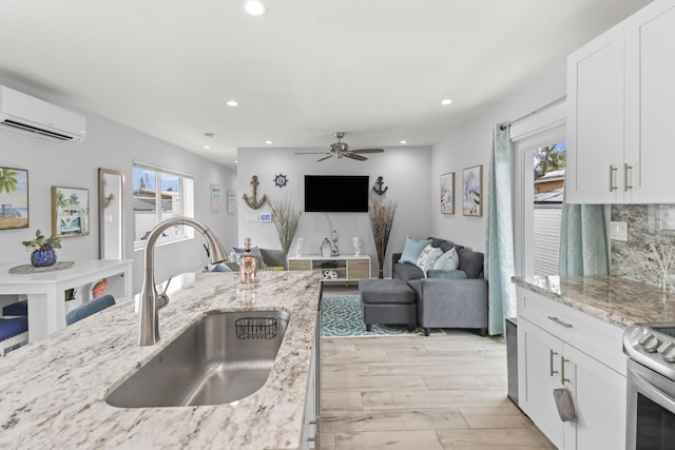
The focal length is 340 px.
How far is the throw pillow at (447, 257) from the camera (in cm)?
401.6
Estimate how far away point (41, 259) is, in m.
2.809
